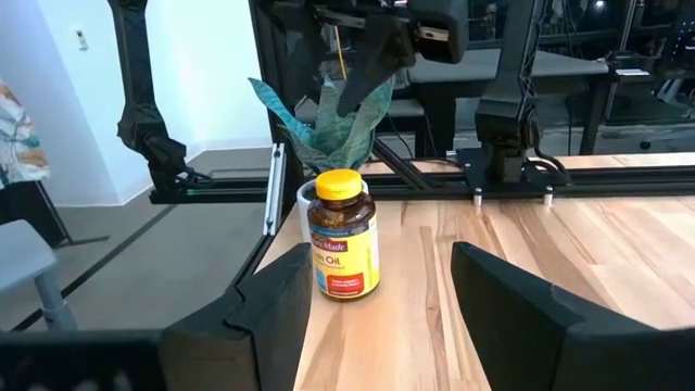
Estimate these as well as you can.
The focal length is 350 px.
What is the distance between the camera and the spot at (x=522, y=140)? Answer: 528 mm
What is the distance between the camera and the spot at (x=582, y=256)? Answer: 415 mm
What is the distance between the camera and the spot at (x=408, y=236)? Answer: 486 mm
